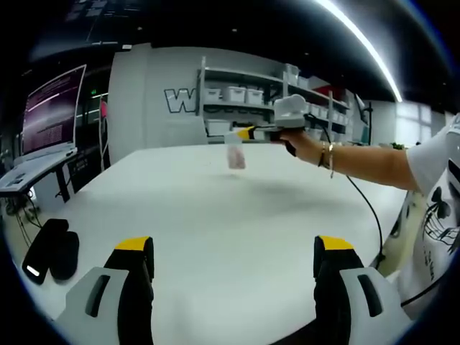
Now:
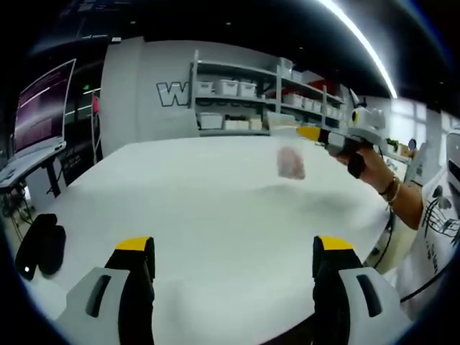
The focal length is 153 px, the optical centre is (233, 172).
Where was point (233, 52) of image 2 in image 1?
[239, 58]
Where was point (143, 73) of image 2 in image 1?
[150, 79]
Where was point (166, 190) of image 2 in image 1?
[180, 199]
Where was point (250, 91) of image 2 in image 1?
[257, 98]
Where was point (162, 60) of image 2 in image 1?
[170, 66]
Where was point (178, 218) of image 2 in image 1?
[194, 226]
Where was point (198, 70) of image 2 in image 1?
[206, 77]
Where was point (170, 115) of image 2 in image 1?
[178, 121]
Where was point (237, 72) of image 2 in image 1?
[245, 79]
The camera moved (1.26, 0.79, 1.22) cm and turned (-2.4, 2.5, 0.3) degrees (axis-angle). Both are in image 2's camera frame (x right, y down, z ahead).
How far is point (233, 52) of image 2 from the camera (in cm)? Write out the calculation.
In image 1: (239, 58)
Lens distortion: too large to triangulate
Depth ~ 245.2 cm
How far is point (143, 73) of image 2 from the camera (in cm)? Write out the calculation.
In image 1: (150, 79)
Lens distortion: too large to triangulate
Depth ~ 194.2 cm
